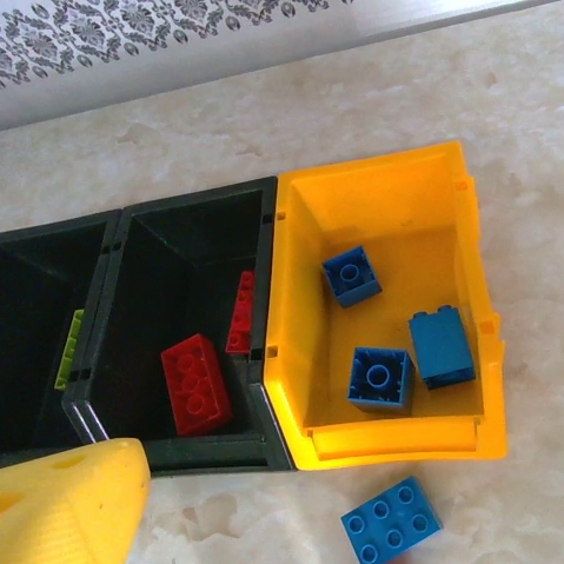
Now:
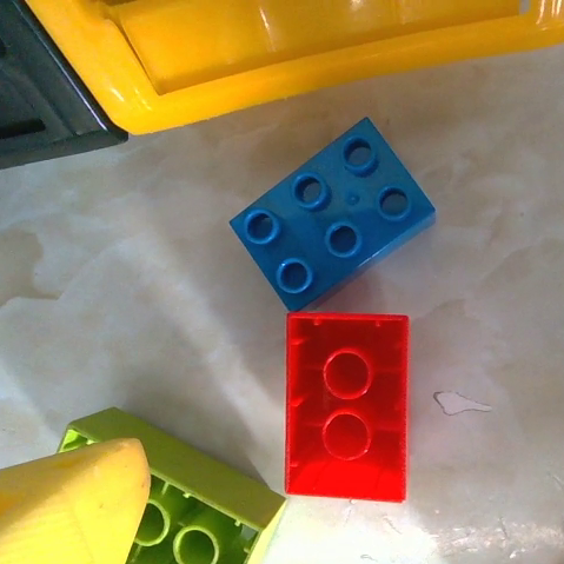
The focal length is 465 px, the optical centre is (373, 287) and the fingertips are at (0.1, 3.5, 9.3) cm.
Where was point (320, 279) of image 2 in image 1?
[381, 558]
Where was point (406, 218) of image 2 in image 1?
[425, 532]
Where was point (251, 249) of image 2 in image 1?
[350, 535]
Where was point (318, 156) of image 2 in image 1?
[387, 492]
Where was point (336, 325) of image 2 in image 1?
out of view
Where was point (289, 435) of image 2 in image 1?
out of view
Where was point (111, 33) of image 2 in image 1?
[307, 438]
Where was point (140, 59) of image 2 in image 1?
[315, 446]
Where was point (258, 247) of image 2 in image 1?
[353, 535]
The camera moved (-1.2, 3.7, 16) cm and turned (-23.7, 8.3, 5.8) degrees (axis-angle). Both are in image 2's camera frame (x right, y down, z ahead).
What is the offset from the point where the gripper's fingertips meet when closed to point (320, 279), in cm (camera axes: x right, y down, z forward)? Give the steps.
In image 1: (381, 558)
Lens distortion: small
Without the rotation = (381, 558) rotated by (23.7, -8.3, -5.8) degrees = (331, 342)
Shift in y = 342 - 279 = 63 px
Pixels from centre = 342 - 287 = 55 px
Depth = (focal length × move down - pixels from centre × move ahead) / shift = (465 × 3.7 - 55 × 16) / 63 = (1720.5 - 880) / 63 = 840.5 / 63 = 13.3 cm
Right of the camera = (x - centre x) × depth / focal length = (320 - 373) × 13.3 / 465 = -1.5 cm
Down from the camera = (y - centre y) × depth / focal length = (279 - 287) × 13.3 / 465 = -0.2 cm
Offset = (right, down, depth) - fingertips = (-1.5, -0.2, 13.3) - (0.1, 3.5, 9.3) = (-1.6, -3.7, 4.0) cm
Is that point where the fingertips would close? no
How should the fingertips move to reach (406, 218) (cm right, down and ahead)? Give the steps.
In image 1: (425, 532)
Lens distortion: small
Without the rotation = (425, 532) rotated by (23.7, -8.3, -5.8) degrees = (367, 317)
Shift in y = 317 - 218 = 99 px
Pixels from centre = 317 - 287 = 30 px
Depth = (focal length × move down - pixels from centre × move ahead) / shift = (465 × 3.7 - 30 × 16) / 99 = (1720.5 - 480) / 99 = 1240.5 / 99 = 12.5 cm
Right of the camera = (x - centre x) × depth / focal length = (406 - 373) × 12.5 / 465 = 0.9 cm
Down from the camera = (y - centre y) × depth / focal length = (218 - 287) × 12.5 / 465 = -1.9 cm
Offset = (right, down, depth) - fingertips = (0.9, -1.9, 12.5) - (0.1, 3.5, 9.3) = (0.8, -5.4, 3.2) cm
Is that point where the fingertips would close? no
